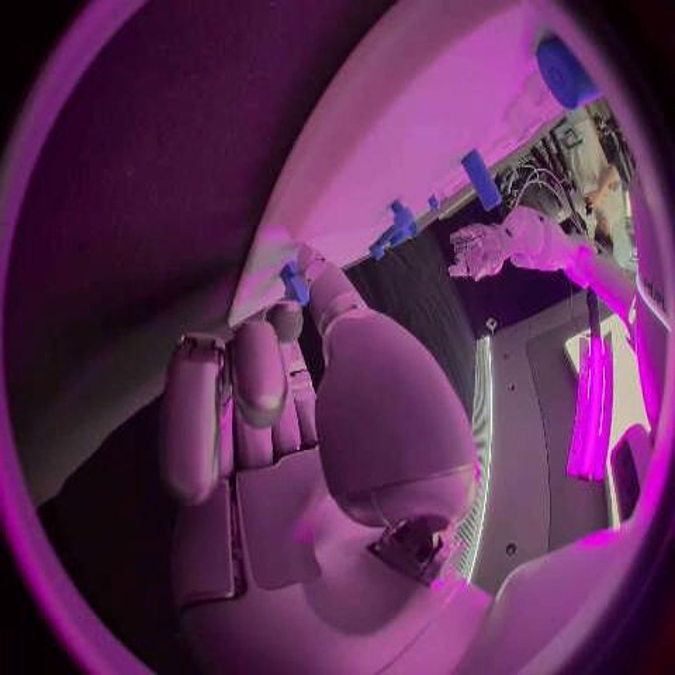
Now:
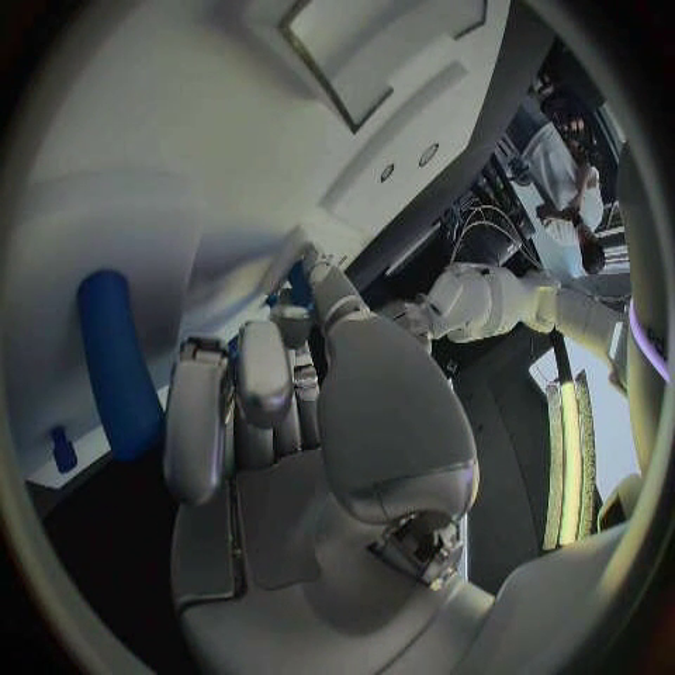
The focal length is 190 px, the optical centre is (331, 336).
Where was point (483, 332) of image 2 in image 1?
[536, 263]
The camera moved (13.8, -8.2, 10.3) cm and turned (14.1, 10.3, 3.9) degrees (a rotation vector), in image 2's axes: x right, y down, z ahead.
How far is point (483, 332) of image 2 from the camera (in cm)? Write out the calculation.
Match in image 1: (536, 263)
Lens distortion: too large to triangulate
Depth by eye ≈ 27.1 cm
